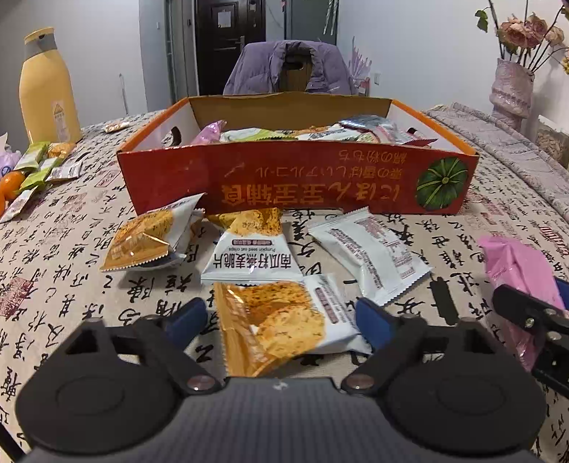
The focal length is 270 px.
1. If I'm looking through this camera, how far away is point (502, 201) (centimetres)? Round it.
approx. 28cm
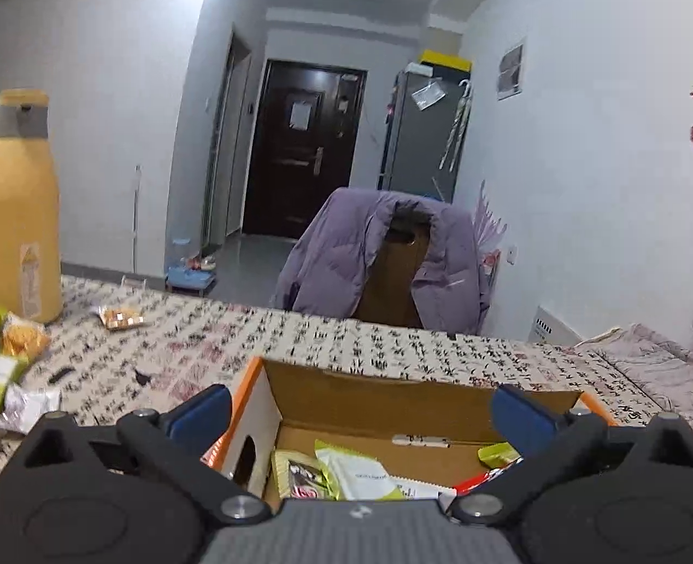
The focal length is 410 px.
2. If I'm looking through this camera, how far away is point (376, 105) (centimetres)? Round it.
approx. 438cm
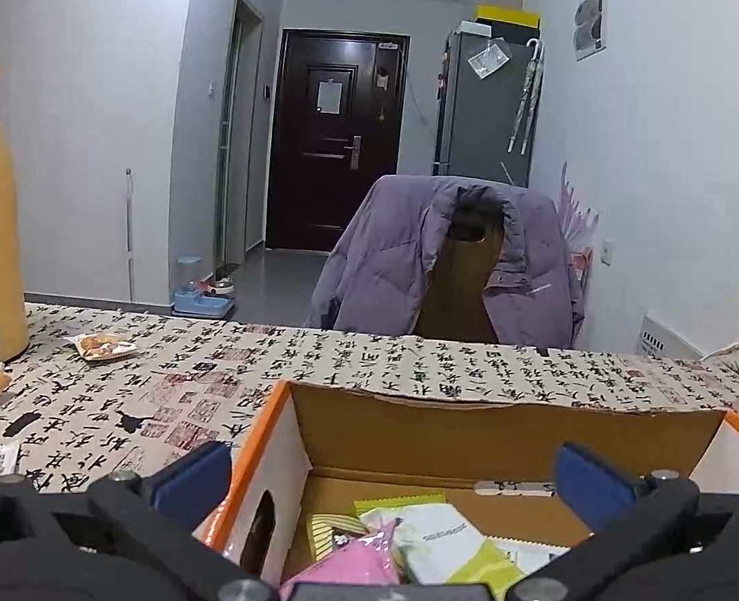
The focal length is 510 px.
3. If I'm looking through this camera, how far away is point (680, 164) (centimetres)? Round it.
approx. 129cm
